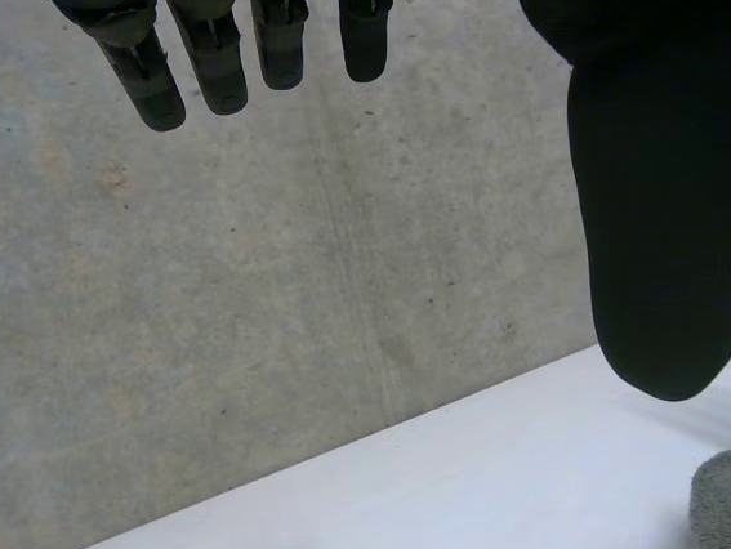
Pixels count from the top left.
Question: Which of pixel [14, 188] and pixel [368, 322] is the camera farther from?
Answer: Pixel [368, 322].

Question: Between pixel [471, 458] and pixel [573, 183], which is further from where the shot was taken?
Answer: Pixel [573, 183].

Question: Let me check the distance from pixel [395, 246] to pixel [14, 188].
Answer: ~45.3 cm.

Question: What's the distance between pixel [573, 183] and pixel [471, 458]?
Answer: ~45.3 cm.

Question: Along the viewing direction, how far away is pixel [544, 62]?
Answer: ~75.1 cm.

